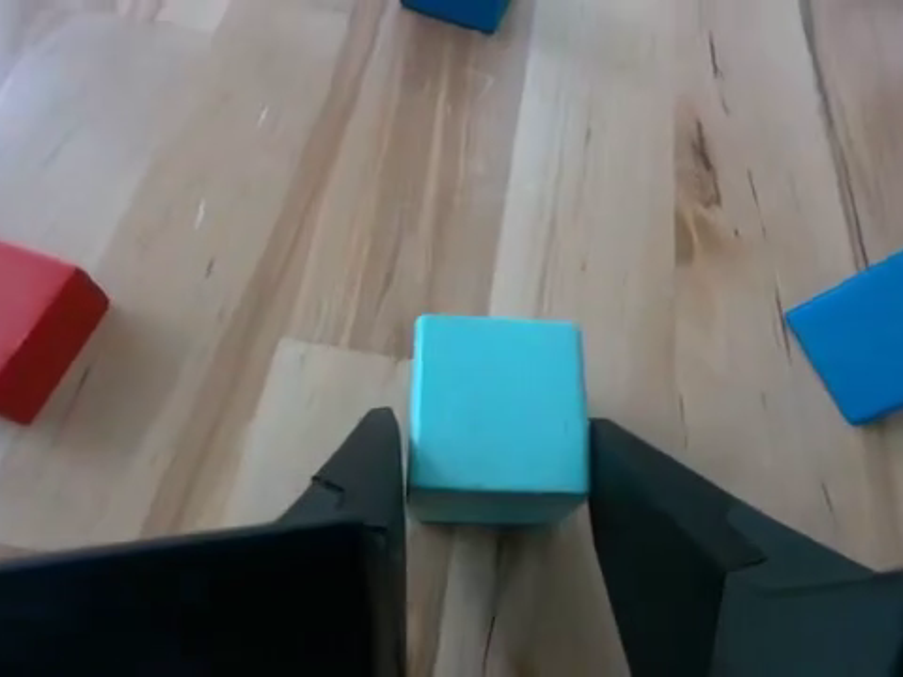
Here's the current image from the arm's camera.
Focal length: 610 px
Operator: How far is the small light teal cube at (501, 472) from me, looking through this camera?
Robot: 9.5 centimeters
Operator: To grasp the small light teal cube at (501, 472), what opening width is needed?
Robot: 2.8 centimeters
